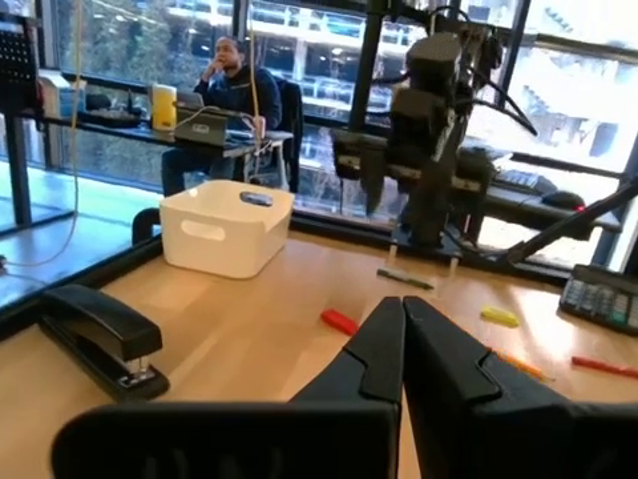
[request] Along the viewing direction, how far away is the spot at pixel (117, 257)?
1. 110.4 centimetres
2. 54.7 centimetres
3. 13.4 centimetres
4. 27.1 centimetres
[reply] 2
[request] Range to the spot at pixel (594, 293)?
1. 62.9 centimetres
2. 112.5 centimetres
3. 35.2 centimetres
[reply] 1
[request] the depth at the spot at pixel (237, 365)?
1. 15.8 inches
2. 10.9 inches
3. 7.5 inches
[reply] 1
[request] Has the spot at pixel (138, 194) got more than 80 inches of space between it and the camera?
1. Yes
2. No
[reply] 1
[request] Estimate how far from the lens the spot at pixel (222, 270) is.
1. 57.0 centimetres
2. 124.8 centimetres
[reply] 1
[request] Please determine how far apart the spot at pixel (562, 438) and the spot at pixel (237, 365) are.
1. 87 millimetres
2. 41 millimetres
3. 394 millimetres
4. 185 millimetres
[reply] 3
